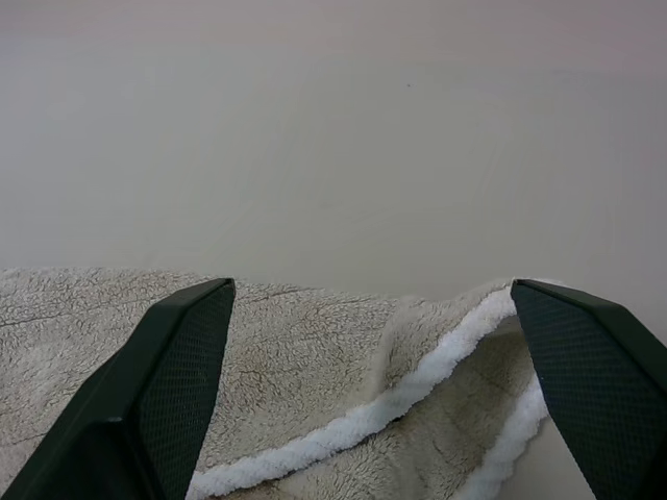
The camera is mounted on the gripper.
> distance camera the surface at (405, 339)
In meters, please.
approximately 0.121 meters
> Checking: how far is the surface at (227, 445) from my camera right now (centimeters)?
approximately 12.8 centimeters
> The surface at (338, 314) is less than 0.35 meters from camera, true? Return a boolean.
true
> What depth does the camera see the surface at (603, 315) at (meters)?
approximately 0.072 meters
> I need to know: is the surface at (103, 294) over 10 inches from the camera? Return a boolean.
false
